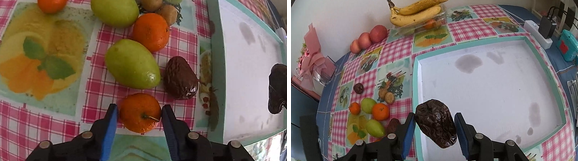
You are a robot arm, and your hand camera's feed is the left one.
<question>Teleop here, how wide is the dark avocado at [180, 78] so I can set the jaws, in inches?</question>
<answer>1.3 inches</answer>
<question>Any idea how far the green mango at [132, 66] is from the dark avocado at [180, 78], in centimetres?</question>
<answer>4.8 centimetres</answer>
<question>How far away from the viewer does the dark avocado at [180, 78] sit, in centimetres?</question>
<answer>13.1 centimetres</answer>
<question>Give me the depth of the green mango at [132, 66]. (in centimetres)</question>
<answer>11.5 centimetres</answer>
